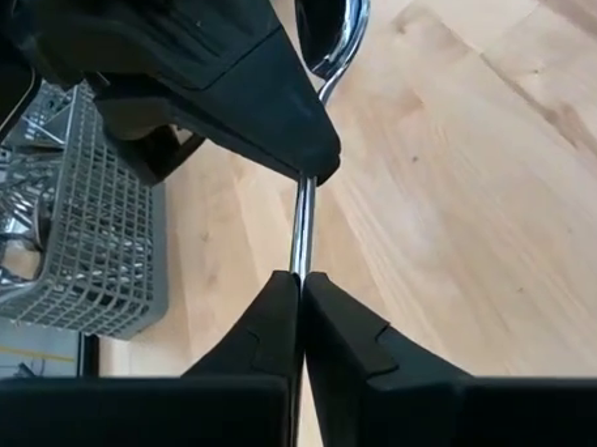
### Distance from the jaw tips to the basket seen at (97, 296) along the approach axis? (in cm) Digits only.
24.8

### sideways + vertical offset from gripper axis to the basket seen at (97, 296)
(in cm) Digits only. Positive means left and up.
(+17.0, -14.8)

